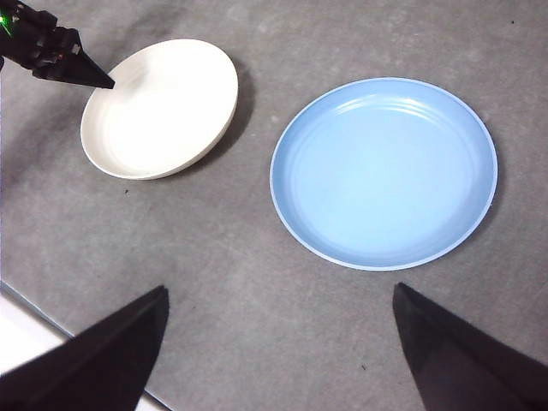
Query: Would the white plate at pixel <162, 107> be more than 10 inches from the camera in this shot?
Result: Yes.
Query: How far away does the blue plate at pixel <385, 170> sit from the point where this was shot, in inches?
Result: 14.6
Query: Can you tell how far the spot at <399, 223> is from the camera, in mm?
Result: 347
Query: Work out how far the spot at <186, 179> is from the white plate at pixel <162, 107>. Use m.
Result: 0.107
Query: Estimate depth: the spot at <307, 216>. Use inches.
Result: 14.6
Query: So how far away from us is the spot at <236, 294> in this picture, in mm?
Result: 360
